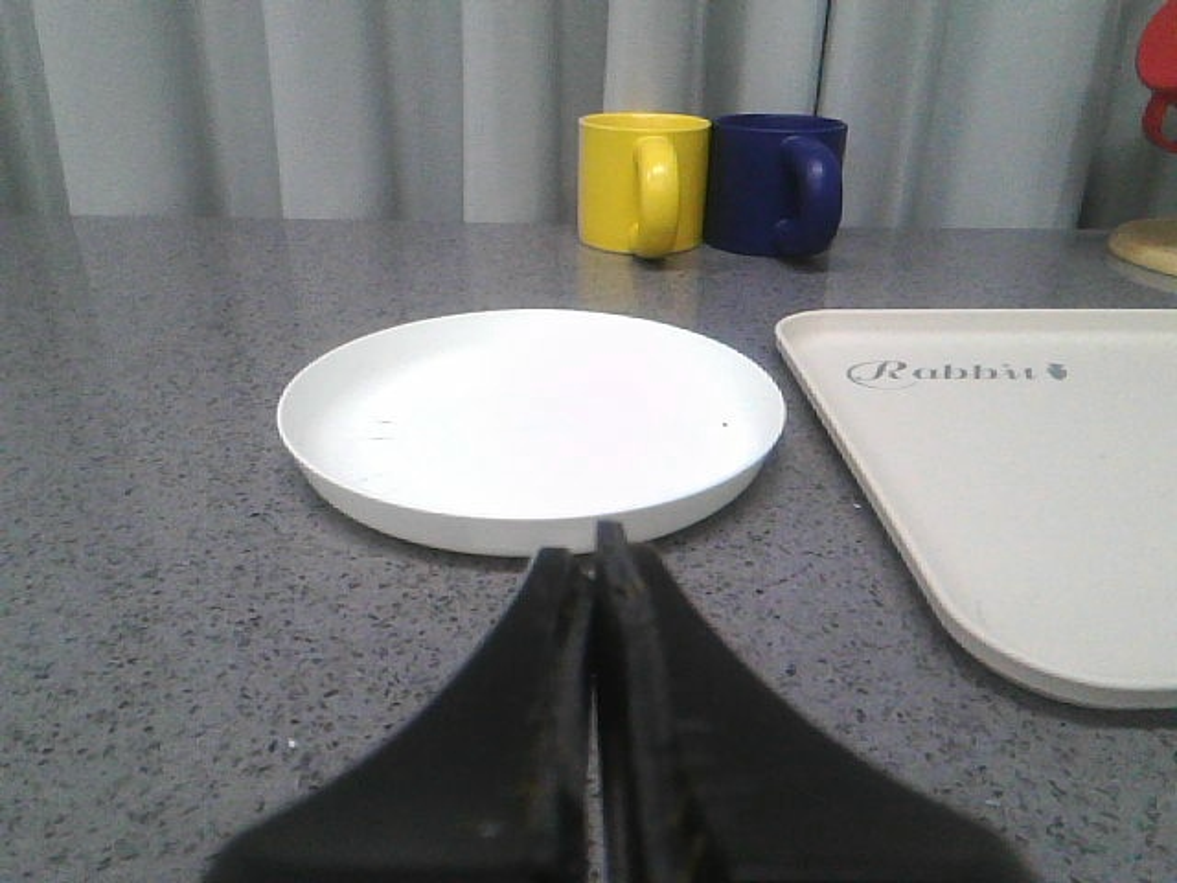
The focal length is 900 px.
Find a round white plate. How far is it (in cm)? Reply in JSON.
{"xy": [530, 420], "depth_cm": 35.8}
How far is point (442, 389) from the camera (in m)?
0.382
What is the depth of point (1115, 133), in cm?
65.5
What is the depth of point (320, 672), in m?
0.223
